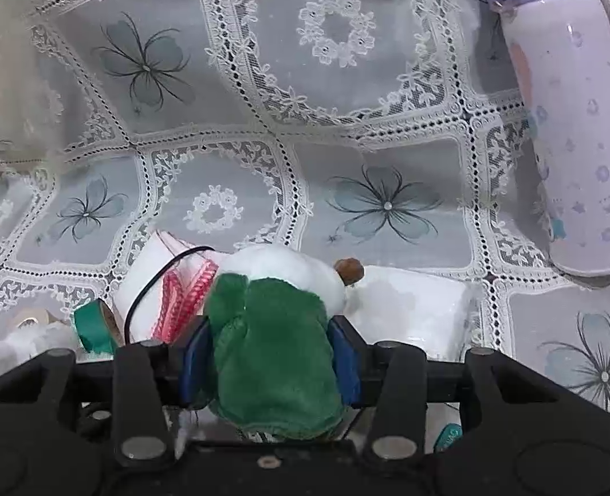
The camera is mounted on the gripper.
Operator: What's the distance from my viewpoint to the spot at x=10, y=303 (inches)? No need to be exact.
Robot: 11 inches.
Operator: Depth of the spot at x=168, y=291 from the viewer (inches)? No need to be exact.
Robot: 8 inches.
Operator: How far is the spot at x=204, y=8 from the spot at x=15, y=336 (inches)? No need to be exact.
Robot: 8 inches.
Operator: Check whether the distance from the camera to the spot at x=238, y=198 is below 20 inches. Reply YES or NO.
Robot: YES.
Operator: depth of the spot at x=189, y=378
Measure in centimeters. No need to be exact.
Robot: 10 centimeters.
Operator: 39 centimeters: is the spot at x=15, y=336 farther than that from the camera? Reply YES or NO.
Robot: NO.
